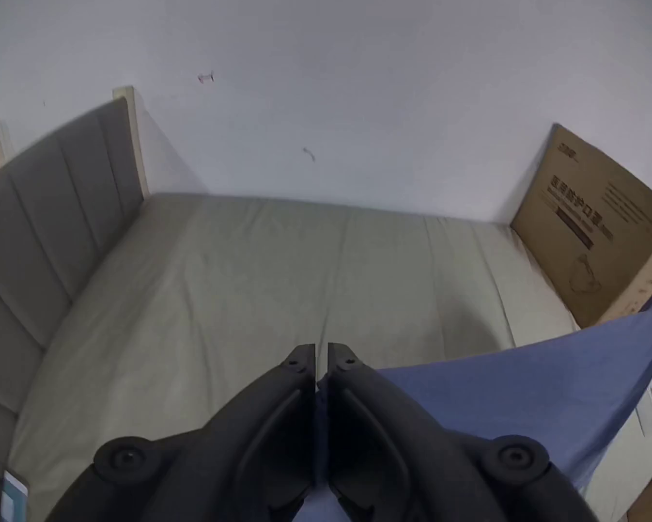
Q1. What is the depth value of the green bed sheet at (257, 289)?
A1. 620mm

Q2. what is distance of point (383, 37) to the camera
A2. 581mm

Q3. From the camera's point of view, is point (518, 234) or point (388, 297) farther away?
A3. Point (518, 234)

